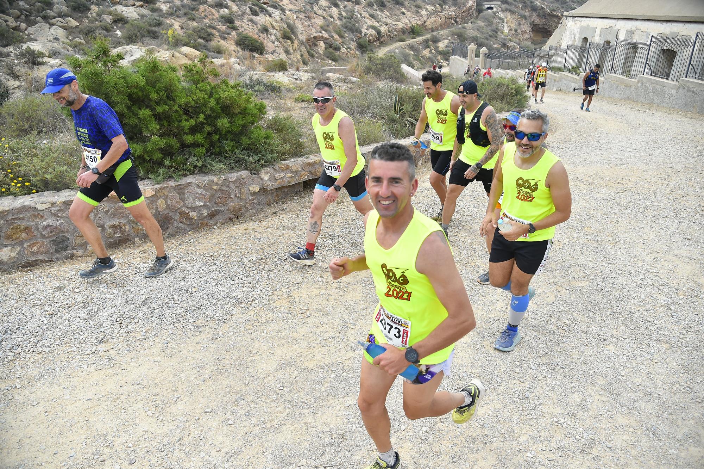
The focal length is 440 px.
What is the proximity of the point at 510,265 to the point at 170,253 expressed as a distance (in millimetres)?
4006

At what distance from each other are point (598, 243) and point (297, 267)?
3871mm

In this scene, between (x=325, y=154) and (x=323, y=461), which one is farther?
(x=325, y=154)

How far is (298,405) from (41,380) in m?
2.10

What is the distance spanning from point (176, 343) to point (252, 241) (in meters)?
2.10

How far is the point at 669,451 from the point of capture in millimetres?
2803

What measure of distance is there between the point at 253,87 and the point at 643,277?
36.7 ft

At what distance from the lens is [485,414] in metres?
3.13

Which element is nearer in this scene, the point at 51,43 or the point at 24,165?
the point at 24,165

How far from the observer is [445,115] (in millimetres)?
5551

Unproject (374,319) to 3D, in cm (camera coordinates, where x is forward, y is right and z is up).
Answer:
(243, 12, -47)

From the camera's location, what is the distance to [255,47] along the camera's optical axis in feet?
84.2

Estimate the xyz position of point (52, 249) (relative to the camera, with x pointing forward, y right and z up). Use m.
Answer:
(5.25, -3.55, -0.18)

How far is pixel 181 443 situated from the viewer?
293 cm

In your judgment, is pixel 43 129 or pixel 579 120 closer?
pixel 43 129

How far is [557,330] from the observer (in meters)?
4.07

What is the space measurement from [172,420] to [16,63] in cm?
1746

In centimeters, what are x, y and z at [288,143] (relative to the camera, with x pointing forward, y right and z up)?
(729, -105, 150)

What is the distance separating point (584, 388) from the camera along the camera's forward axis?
336 cm

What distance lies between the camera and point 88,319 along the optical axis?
13.9 ft

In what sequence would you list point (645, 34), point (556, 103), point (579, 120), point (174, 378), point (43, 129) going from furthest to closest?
point (645, 34), point (556, 103), point (579, 120), point (43, 129), point (174, 378)

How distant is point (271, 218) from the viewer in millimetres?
6520

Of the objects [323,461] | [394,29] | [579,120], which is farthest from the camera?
[394,29]
